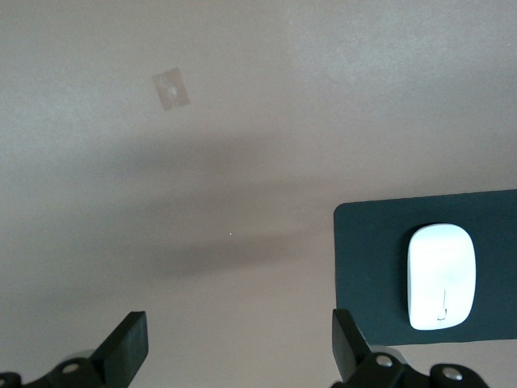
Q: How far from the camera would you say the mouse is, in centimetres? A rough figure will do.
A: Estimated at 28 cm.
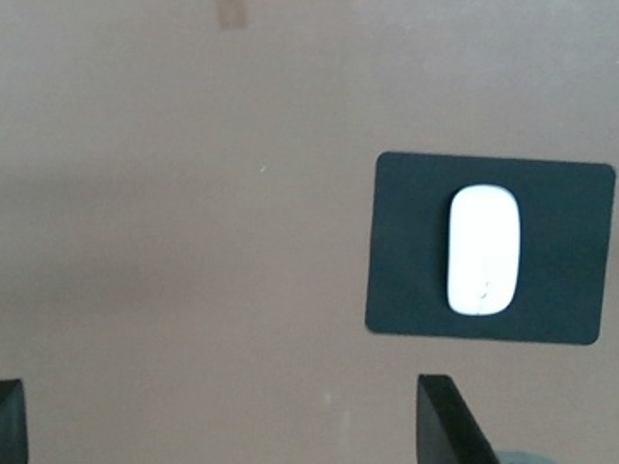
Q: How far from the camera would you say the mouse is, in centimetres? A rough figure will do.
A: Estimated at 55 cm.
